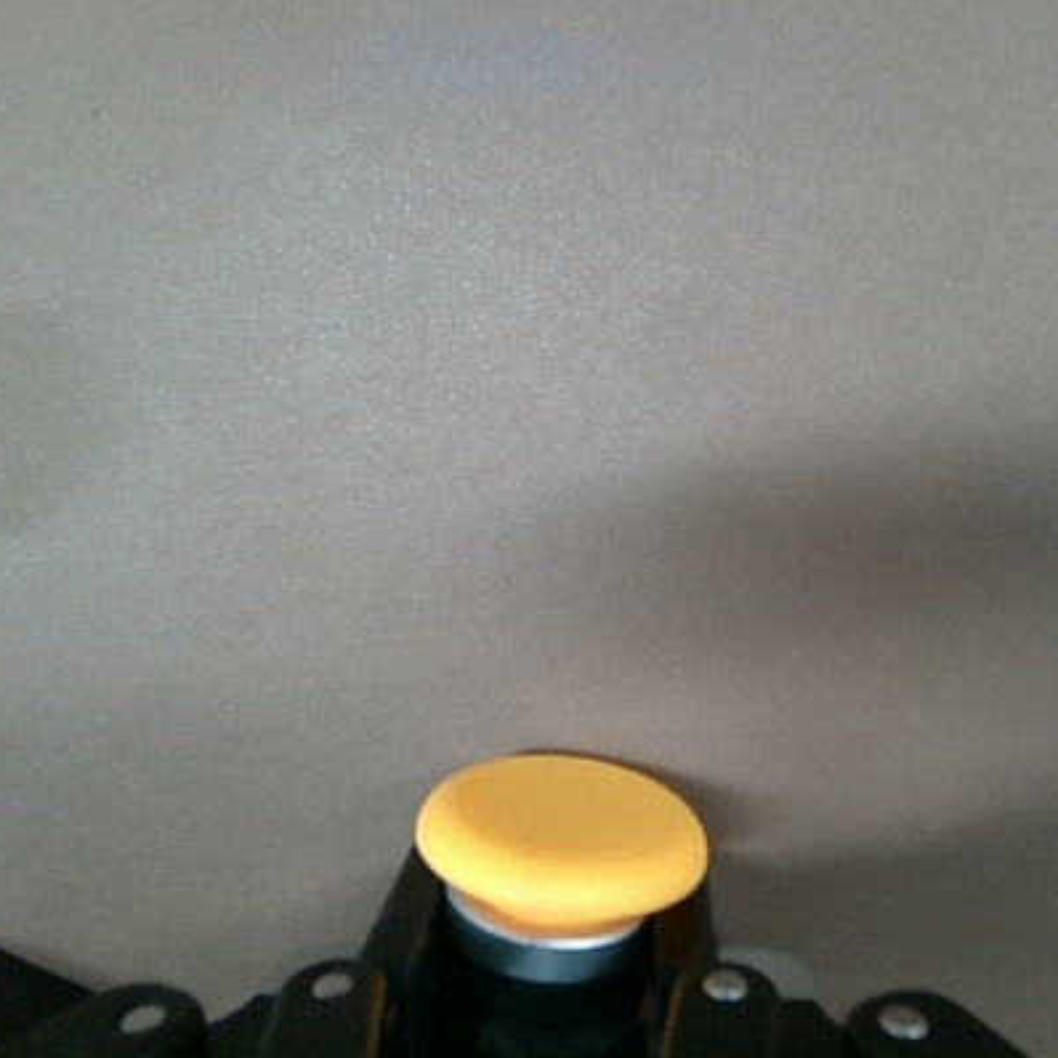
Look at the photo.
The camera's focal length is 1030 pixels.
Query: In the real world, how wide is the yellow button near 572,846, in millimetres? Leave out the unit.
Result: 38
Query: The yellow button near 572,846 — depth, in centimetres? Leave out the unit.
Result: 13.3
